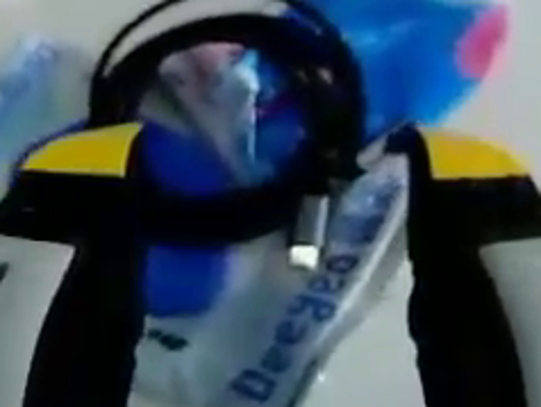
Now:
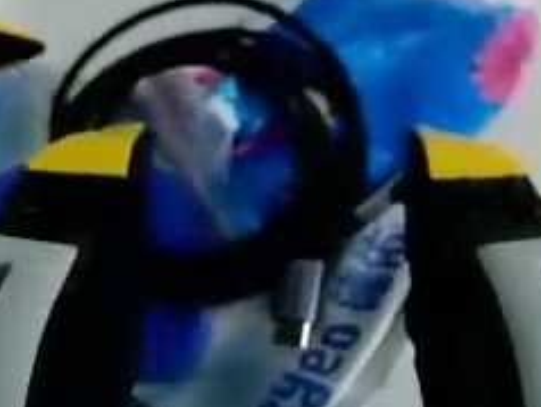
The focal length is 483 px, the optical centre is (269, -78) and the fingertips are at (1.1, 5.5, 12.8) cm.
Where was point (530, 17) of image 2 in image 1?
[504, 10]
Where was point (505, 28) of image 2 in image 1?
[482, 19]
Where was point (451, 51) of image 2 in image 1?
[435, 36]
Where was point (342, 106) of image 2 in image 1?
[345, 77]
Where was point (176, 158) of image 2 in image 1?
[197, 122]
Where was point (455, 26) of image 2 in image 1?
[440, 16]
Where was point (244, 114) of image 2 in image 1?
[261, 83]
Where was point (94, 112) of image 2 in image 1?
[119, 92]
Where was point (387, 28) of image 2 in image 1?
[382, 15]
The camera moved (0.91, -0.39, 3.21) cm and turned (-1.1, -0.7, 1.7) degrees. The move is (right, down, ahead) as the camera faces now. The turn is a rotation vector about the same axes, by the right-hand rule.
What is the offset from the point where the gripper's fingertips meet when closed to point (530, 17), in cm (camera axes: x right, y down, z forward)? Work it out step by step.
Same point in image 1: (504, 10)
Lens distortion: too large to triangulate
Depth by eye: about 15.8 cm
Right of the camera: about 9.7 cm
Down from the camera: about 3.5 cm
Offset = (right, down, depth) - fingertips = (9.7, 3.5, 15.8) - (1.1, 5.5, 12.8) = (8.6, -2.0, 3.0) cm
Between the fingers? no
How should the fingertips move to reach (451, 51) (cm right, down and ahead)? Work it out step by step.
Same point in image 1: (435, 36)
Lens distortion: too large to triangulate
Depth by eye: about 16.2 cm
Right of the camera: about 6.6 cm
Down from the camera: about 4.7 cm
Offset = (right, down, depth) - fingertips = (6.6, 4.7, 16.2) - (1.1, 5.5, 12.8) = (5.5, -0.8, 3.4) cm
Between the fingers? no
